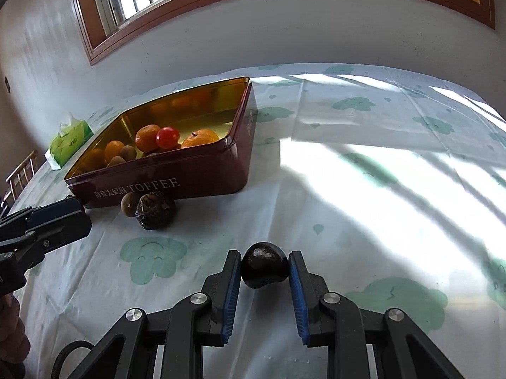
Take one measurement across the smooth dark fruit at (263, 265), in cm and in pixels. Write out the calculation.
True span ≈ 2.3 cm
Edge pixels: (257, 242), (269, 283)
Apparent span = √((269 − 257)² + (283 − 242)²) = 43 px
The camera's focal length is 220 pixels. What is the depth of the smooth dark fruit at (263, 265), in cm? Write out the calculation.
Distance from the camera = focal length × true span ÷ apparent span = 220 × 2.3 ÷ 43 = 11.8 cm
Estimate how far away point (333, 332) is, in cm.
6.4
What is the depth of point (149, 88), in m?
0.696
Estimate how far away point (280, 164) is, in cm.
20.0
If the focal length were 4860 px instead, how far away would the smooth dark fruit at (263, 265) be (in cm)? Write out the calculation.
Distance from the camera = focal length × true span ÷ apparent span = 4860 × 2.3 ÷ 43 = 260.0 cm
